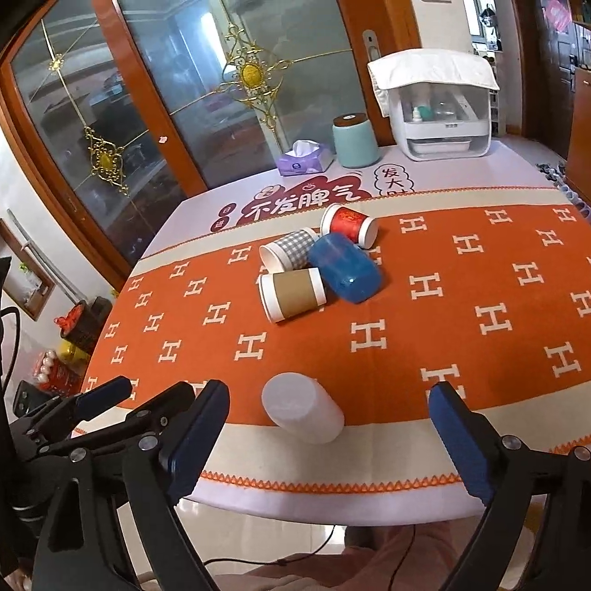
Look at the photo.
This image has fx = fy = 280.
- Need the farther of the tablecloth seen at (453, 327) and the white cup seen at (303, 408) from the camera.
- The tablecloth.
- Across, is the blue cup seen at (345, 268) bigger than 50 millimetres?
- Yes.
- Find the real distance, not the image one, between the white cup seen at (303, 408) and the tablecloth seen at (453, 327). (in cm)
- Approx. 22.5 centimetres.
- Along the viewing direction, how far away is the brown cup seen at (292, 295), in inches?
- Approx. 14.9 inches.
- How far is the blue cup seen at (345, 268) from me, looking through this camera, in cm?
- Approx. 37.8 centimetres.
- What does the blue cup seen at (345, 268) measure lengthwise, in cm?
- Approx. 11.9 centimetres.
